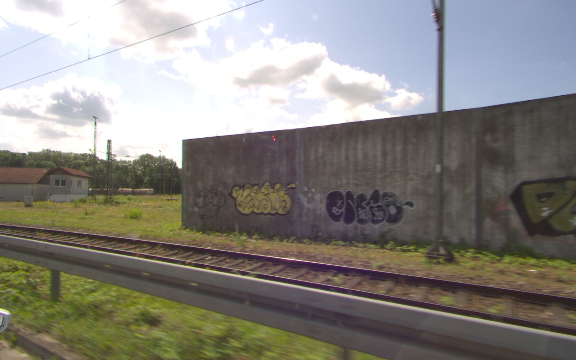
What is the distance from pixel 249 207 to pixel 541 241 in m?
9.68

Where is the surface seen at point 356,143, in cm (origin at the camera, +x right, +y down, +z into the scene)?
(239, -122, 1109)

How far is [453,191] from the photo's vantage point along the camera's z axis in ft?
30.9

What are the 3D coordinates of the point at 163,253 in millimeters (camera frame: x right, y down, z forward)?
(-3618, 2053, 9357)

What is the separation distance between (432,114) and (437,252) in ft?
14.0

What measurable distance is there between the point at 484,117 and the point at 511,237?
3308mm

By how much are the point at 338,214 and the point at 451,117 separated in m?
4.68

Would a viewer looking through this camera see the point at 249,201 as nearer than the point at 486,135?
No

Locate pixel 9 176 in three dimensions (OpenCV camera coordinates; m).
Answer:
(-52.79, -0.65, 61.74)

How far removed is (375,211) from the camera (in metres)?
10.6

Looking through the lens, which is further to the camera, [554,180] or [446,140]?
[446,140]

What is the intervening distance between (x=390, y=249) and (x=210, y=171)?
8.44 metres

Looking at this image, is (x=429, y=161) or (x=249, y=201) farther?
(x=249, y=201)

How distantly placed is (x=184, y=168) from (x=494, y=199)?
12.4 m

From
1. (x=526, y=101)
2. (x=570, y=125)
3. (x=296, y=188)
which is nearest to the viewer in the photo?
(x=570, y=125)

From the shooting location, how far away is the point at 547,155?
814 centimetres

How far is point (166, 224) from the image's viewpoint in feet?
53.2

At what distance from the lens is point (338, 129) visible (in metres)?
11.5

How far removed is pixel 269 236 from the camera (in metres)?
12.4

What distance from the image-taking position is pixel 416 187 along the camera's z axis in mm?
9994

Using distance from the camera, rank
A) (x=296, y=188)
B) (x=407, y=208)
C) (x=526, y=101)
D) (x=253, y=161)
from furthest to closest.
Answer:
(x=253, y=161)
(x=296, y=188)
(x=407, y=208)
(x=526, y=101)

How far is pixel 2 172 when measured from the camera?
62.8m

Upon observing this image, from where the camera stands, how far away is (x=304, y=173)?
40.0ft
